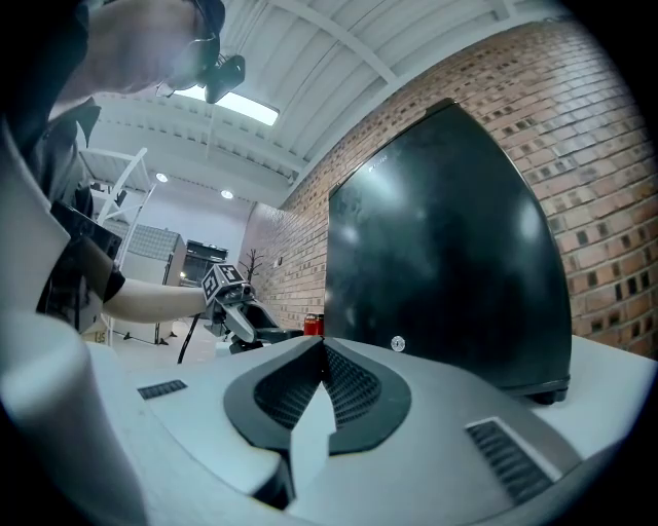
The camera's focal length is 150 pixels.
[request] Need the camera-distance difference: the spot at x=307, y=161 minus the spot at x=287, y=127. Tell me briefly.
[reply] Close to 0.48 m.
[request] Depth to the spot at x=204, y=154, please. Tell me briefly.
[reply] Its depth is about 1.55 m.
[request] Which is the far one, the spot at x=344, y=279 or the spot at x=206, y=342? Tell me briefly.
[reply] The spot at x=206, y=342 is further.
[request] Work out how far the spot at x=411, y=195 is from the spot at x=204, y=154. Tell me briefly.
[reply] Roughly 2.66 m.
